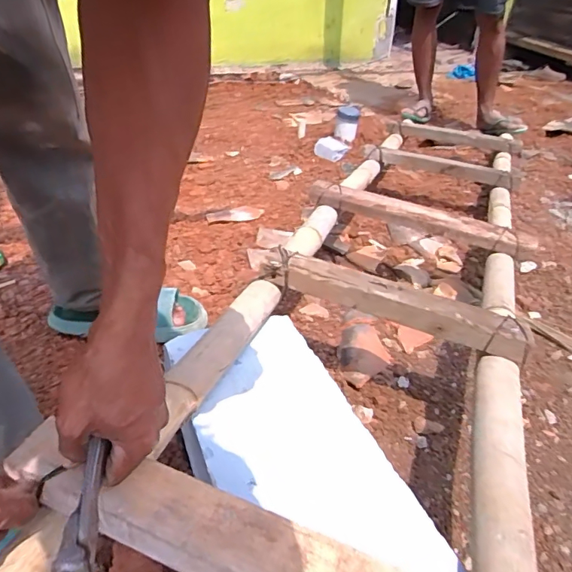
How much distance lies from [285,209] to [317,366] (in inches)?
32.04

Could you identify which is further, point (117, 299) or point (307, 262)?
point (307, 262)

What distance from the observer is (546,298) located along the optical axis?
112.3 cm

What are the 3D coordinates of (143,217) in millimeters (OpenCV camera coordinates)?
(-93, -44, 305)

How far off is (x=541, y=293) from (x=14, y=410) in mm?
1121

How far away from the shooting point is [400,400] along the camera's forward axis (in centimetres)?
82.7

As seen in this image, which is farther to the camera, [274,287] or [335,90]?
[335,90]

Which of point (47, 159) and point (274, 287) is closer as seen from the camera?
point (47, 159)

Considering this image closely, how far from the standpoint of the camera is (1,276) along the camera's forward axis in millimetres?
1037

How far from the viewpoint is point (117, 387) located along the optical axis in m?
0.316

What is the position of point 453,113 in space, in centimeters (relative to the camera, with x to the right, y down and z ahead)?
(84.1, -86.8, 235.3)

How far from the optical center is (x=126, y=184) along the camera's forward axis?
11.91 inches

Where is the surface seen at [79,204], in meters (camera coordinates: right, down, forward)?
(-0.290, -0.115, 0.658)

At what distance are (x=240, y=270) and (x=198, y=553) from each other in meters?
0.856

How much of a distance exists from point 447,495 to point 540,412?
26.1 cm

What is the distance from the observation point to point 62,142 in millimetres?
582

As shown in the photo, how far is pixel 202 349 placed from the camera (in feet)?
1.912

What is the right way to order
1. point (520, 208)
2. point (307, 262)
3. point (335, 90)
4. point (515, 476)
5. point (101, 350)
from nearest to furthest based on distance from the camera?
point (101, 350) → point (515, 476) → point (307, 262) → point (520, 208) → point (335, 90)

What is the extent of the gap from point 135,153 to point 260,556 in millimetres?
294

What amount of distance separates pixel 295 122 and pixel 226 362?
1.701m

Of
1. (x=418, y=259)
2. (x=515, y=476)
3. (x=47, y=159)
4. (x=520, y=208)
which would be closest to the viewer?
(x=515, y=476)

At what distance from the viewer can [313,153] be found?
1770 mm

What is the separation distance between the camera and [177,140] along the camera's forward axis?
12.06 inches
